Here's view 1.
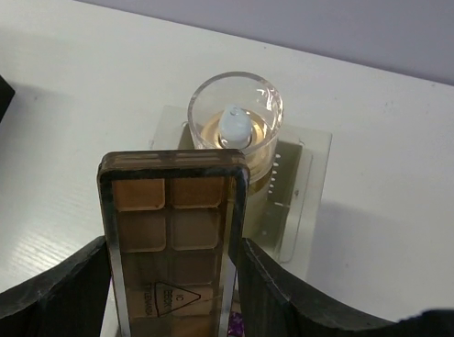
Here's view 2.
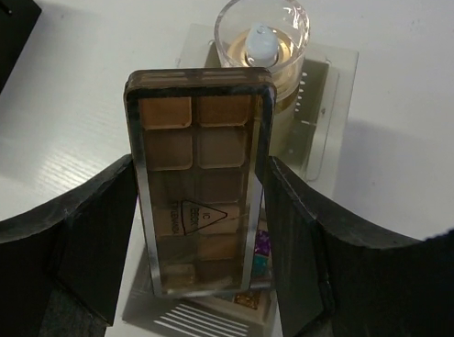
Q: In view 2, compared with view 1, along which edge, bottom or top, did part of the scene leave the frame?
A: top
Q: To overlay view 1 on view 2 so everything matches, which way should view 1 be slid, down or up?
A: up
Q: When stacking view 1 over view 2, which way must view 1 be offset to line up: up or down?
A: up
